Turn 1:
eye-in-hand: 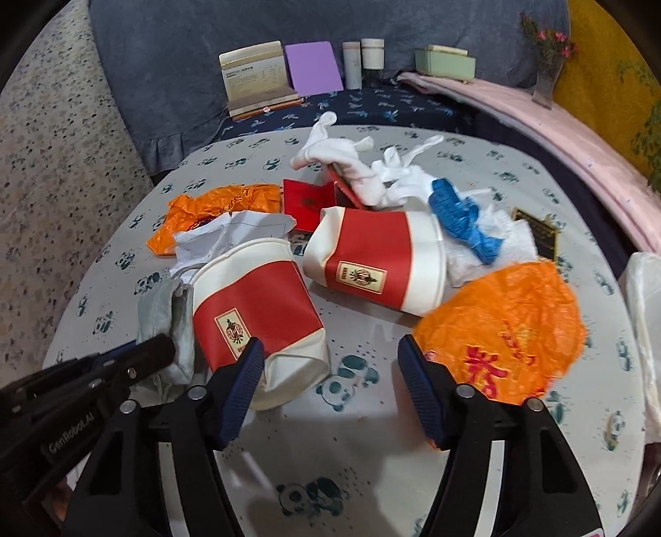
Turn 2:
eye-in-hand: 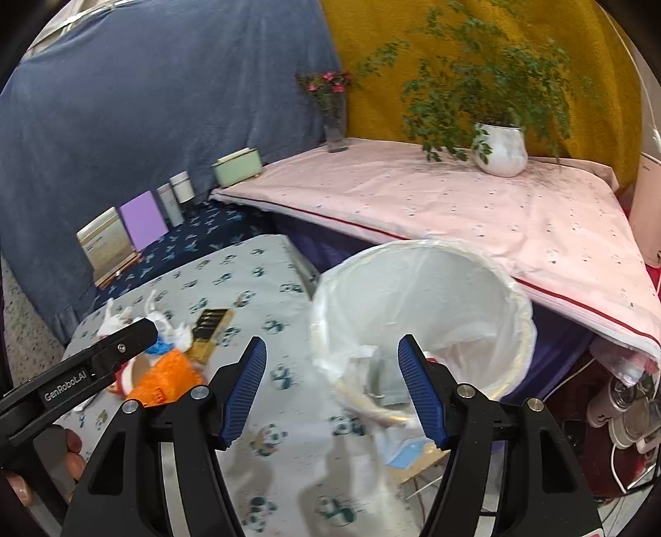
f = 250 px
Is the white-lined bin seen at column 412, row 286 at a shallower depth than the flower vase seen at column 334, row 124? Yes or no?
yes

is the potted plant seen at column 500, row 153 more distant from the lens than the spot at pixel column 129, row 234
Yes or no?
no

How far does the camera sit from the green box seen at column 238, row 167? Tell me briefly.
About 882 mm from the camera.

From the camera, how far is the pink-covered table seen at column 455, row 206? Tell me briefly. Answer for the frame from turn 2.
Looks like 419 mm.

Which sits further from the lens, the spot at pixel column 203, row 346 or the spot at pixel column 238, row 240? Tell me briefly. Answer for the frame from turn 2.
The spot at pixel column 238, row 240, by depth.

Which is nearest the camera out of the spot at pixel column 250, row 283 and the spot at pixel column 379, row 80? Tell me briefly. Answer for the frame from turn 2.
Closer: the spot at pixel column 250, row 283

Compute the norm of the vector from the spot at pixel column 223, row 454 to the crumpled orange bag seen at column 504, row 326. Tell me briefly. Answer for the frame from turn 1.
Close to 180 mm.

